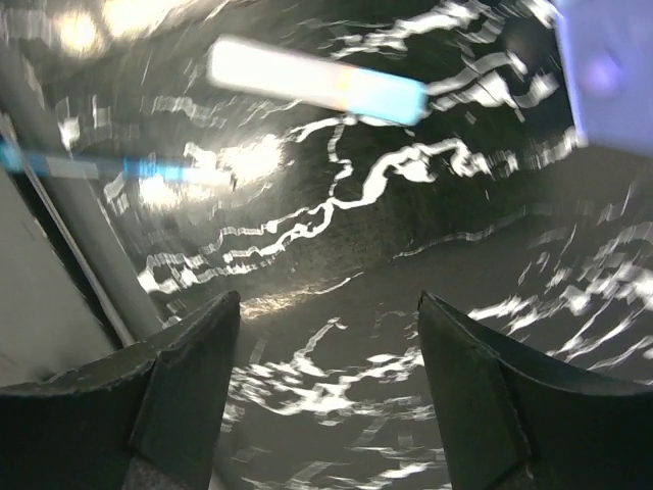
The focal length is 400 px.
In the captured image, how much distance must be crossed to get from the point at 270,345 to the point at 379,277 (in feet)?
0.310

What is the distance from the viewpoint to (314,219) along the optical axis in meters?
0.260

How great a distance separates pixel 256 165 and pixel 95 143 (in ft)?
0.329

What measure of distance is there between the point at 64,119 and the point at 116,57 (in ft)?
0.168

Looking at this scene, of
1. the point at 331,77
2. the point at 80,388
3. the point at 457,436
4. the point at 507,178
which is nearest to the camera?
the point at 80,388

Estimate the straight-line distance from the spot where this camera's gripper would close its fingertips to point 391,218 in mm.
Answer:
124

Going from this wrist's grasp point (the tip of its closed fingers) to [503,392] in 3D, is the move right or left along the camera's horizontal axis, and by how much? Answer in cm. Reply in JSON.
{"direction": "right", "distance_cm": 3.5}

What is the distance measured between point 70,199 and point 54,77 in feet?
0.241

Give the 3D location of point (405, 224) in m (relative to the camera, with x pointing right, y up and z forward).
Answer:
(0.049, 0.016, 0.261)

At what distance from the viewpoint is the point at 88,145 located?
24.5 centimetres

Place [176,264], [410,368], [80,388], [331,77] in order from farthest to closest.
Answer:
[410,368] > [176,264] > [331,77] > [80,388]

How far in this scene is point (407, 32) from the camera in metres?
0.223

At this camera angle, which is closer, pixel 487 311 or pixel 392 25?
pixel 392 25

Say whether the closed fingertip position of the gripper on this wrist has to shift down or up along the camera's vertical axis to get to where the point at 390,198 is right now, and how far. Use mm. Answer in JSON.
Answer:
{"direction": "up", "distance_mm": 52}

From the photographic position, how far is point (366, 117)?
0.239 meters

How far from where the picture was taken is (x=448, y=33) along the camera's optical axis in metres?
0.223

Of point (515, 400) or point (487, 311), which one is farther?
point (487, 311)

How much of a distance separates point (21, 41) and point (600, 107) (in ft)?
1.060

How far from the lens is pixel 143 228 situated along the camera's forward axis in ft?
0.863

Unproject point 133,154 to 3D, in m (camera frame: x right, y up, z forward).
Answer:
(-0.123, 0.059, 0.247)

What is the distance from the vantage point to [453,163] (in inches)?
9.74

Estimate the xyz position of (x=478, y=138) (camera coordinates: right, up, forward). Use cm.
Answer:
(9.0, 6.7, 24.2)

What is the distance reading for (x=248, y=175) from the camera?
9.86 inches

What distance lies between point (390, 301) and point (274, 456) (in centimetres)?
16.9

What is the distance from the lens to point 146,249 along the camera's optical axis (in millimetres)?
268

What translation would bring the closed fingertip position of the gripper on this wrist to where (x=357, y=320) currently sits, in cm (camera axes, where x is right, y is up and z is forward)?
(2.1, -3.1, 13.6)

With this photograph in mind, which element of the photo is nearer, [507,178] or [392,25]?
[392,25]
